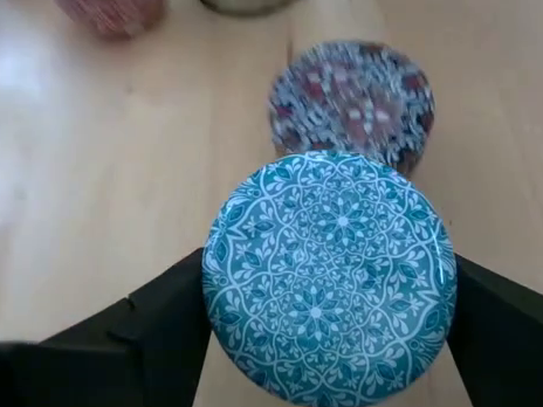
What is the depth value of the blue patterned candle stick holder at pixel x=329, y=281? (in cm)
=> The depth is 8.5 centimetres.
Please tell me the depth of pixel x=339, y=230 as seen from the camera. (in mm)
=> Roughly 89 millimetres.
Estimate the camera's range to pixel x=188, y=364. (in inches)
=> About 3.2 inches from the camera.
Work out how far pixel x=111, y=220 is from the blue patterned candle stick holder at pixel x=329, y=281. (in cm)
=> That's roughly 12.7 centimetres.
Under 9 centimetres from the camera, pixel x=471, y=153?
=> no
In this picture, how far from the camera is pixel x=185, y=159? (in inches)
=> Roughly 7.3 inches from the viewpoint.
